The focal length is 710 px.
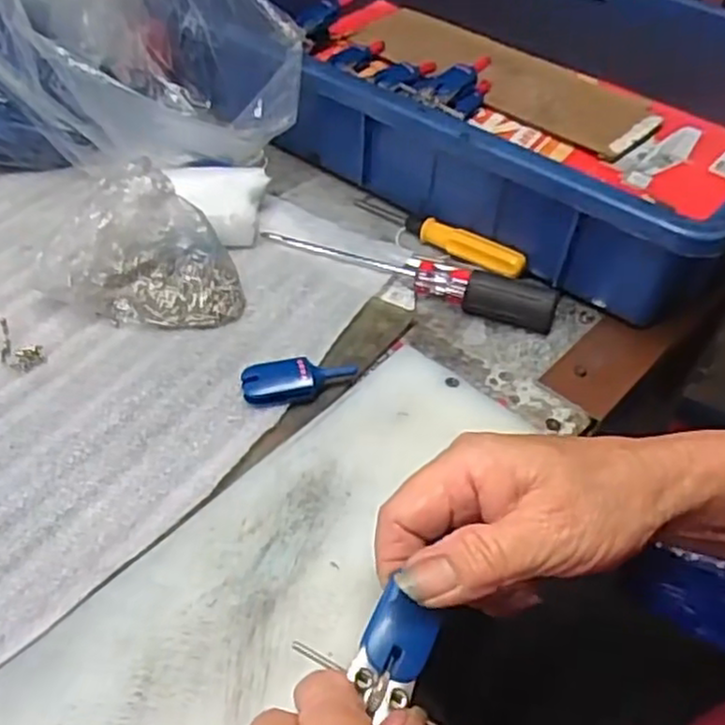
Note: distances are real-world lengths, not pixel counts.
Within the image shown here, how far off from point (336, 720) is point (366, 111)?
350mm

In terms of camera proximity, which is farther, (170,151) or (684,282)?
(170,151)

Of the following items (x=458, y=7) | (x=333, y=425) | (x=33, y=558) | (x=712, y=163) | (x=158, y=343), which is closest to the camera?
(x=33, y=558)

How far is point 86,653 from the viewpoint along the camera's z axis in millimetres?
251

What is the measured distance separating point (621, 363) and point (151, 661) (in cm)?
28.1

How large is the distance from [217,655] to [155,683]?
24mm

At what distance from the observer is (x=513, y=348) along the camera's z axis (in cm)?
39.7

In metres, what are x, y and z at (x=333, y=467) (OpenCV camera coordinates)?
(-0.013, 0.048, 0.320)

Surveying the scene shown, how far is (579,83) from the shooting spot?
61.5 centimetres

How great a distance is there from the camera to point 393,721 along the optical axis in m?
0.207

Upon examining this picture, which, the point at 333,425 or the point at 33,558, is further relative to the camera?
the point at 333,425

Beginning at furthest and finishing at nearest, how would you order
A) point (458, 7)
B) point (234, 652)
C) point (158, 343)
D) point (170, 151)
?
point (458, 7), point (170, 151), point (158, 343), point (234, 652)

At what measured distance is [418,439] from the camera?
0.335m

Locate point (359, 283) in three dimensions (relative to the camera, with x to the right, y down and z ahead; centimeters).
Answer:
(-0.2, -4.5, 41.8)

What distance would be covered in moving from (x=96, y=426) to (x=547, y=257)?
10.37 inches

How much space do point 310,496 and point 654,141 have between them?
0.405 meters

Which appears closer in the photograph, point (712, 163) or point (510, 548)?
point (510, 548)

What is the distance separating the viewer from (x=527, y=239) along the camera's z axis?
1.393 ft

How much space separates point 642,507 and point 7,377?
29.9 cm

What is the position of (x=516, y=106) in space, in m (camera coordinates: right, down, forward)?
(0.119, -0.197, 0.579)

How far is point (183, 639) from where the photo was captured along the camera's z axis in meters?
0.258

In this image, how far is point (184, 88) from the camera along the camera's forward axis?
0.521 m

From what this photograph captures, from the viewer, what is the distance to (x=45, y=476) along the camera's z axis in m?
0.312
